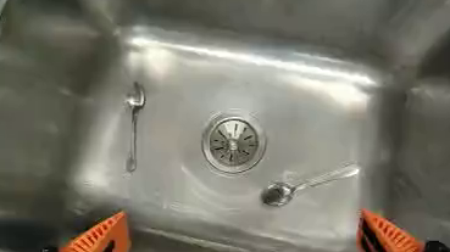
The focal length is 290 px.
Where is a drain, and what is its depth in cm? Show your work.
Position in the image: (233, 140)
Opposite edges: (203, 144), (264, 144)
Size in pixels = 264 − 203 = 61 px
True size ≈ 10.5 cm
Distance from the camera = focal length × true size ÷ size in pixels = 290 × 10.5 ÷ 61 = 49.9 cm
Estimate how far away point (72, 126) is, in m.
0.458
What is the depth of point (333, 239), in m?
0.451
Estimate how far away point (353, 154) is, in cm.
48.7
